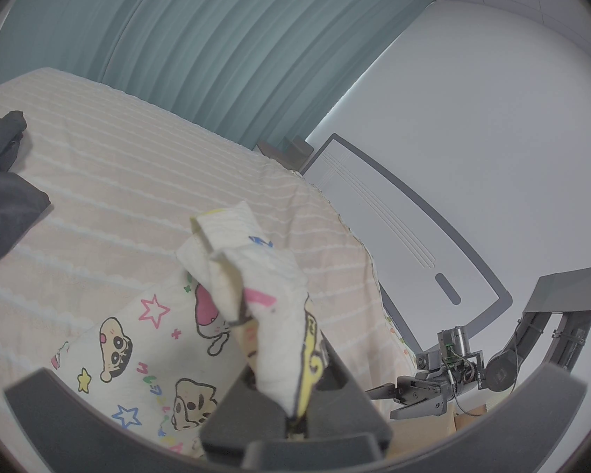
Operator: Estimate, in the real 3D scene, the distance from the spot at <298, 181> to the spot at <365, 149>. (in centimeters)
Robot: roughly 54.9 centimeters
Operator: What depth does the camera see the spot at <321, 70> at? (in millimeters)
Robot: 1125 millimeters.
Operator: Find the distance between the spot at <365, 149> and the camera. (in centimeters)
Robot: Close to 105.7 centimeters.
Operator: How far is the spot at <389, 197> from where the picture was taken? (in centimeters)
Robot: Maybe 87.6 centimeters.
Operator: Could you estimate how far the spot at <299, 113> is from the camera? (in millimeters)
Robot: Somewhere near 1384 millimeters.
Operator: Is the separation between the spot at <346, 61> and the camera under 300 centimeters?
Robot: Yes.
